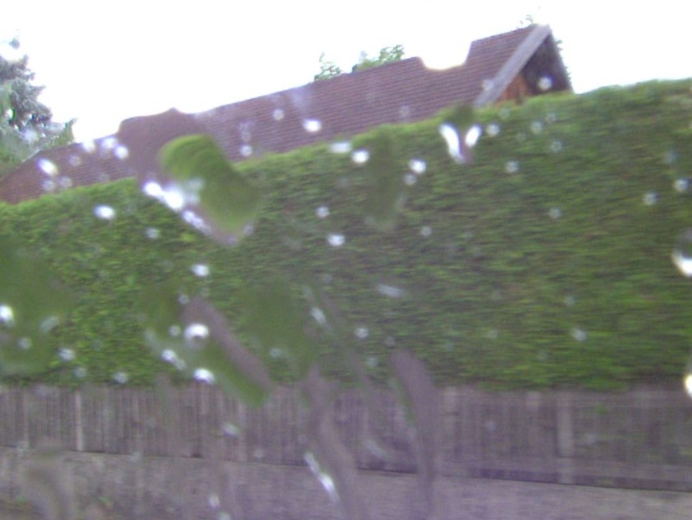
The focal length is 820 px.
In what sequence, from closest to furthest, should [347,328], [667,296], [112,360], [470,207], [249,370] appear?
[667,296] → [470,207] → [347,328] → [249,370] → [112,360]

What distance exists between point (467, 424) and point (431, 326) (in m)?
0.62

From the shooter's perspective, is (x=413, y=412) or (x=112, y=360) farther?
(x=112, y=360)

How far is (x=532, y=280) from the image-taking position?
469 cm

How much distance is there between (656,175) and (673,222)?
10.5 inches

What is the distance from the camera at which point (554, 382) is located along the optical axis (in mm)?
4574

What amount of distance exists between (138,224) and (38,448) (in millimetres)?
2232

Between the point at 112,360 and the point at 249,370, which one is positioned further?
the point at 112,360

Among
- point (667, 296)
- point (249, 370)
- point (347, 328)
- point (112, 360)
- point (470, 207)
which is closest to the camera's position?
point (667, 296)

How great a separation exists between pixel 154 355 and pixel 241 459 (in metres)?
1.09

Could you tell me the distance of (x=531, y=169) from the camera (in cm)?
475

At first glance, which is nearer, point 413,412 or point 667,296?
point 667,296

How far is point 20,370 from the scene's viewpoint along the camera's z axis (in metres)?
7.33

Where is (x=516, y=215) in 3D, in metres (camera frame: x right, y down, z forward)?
(0.98, -0.24, 4.76)

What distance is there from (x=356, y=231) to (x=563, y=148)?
143 cm

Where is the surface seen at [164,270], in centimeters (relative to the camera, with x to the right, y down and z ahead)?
(-138, 8, 640)

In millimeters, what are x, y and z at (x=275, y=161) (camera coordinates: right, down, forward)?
(-496, -665, 6045)

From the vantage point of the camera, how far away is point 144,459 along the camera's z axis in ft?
20.9

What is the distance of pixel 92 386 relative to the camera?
6.82 metres

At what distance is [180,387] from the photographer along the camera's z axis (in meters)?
6.26

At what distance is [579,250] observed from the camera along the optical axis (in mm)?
4507

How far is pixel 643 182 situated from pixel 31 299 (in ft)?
17.0

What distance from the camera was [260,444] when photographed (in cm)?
582
